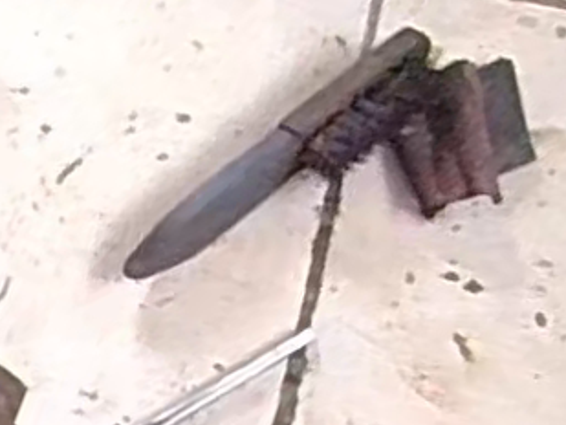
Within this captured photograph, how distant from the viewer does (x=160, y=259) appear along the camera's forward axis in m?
0.656

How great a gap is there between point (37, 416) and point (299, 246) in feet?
0.581

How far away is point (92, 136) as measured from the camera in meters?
0.714

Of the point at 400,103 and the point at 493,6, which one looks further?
the point at 493,6

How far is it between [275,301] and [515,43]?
0.241 m

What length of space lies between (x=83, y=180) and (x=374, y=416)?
219 mm

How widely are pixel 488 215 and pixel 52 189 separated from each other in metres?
0.254

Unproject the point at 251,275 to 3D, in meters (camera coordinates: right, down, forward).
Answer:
(-0.018, 0.036, 0.668)

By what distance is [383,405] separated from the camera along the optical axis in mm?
641

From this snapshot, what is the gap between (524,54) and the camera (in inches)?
30.04

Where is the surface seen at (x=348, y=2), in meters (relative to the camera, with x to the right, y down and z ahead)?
(0.042, -0.136, 0.785)

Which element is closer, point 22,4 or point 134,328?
point 134,328

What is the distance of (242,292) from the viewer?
0.663 m

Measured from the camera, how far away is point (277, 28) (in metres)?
0.767

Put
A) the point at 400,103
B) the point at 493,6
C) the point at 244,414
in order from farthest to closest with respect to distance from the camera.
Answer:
the point at 493,6
the point at 400,103
the point at 244,414

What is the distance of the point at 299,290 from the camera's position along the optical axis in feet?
2.189

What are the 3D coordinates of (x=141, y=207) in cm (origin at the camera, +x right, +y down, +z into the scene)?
(-8.2, -0.3, 69.0)

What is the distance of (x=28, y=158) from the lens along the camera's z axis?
0.702 metres

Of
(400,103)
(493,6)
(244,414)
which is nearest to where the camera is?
(244,414)

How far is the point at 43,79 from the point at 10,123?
38mm

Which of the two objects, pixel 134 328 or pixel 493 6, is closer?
pixel 134 328

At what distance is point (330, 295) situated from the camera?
66.8 cm

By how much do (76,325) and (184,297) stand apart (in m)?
0.062
